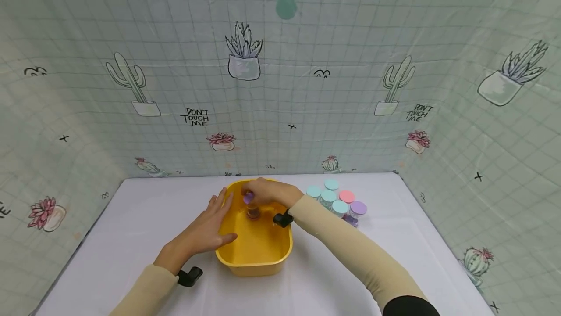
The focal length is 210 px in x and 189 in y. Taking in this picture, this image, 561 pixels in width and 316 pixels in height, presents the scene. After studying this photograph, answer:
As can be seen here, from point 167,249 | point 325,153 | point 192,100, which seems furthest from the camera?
point 325,153

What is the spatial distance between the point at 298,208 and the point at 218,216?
0.187 m

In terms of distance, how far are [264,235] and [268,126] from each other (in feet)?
1.125

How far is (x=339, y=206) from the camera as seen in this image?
0.581 metres

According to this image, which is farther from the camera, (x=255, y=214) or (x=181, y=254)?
(x=255, y=214)

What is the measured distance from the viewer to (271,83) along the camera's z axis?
1.660 feet

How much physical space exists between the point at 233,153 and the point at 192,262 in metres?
0.352

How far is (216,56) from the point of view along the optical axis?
1.472 feet

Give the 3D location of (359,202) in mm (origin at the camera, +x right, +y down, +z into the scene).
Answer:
(224, 135, 589)

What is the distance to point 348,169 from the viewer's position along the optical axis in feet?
2.592

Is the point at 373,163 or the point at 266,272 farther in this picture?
the point at 373,163

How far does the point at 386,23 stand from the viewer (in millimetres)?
419

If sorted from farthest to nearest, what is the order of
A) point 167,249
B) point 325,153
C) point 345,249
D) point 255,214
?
point 325,153
point 255,214
point 167,249
point 345,249

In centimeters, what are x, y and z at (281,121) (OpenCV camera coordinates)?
(1.0, -11.5, 58.6)

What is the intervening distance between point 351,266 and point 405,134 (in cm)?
50.0

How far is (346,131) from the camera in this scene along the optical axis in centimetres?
63.0

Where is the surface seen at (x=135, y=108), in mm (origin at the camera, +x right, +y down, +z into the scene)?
(-347, -136, 521)

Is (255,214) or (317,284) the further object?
(255,214)

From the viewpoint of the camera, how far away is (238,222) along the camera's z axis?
63.5 cm

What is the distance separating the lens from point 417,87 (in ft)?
1.769

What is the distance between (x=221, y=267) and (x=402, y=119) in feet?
2.154

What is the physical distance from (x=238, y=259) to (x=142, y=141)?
447mm

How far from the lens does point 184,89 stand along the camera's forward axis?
19.27 inches
